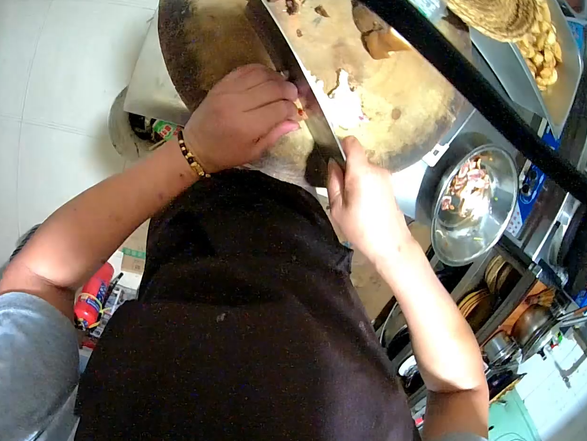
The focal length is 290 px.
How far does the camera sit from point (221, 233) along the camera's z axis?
1.063ft

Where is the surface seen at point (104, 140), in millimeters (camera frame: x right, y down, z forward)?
(-821, -382, 1054)

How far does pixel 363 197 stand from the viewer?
0.258 m

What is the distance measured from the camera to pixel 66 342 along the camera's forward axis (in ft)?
0.515

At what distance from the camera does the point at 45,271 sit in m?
0.183

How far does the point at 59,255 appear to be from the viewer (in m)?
0.191

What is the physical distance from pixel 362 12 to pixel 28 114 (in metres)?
1.346

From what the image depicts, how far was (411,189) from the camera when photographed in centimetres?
53.2

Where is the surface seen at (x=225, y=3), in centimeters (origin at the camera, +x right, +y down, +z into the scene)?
(-6.1, -23.3, 23.9)

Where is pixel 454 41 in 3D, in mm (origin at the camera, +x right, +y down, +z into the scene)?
(243, -263, 314)

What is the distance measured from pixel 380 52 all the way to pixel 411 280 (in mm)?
253

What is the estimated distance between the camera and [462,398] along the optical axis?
0.771 feet

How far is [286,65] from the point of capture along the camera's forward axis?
292mm

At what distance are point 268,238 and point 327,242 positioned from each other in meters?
0.067

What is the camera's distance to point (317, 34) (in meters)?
0.284

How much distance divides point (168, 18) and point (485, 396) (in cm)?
54.1
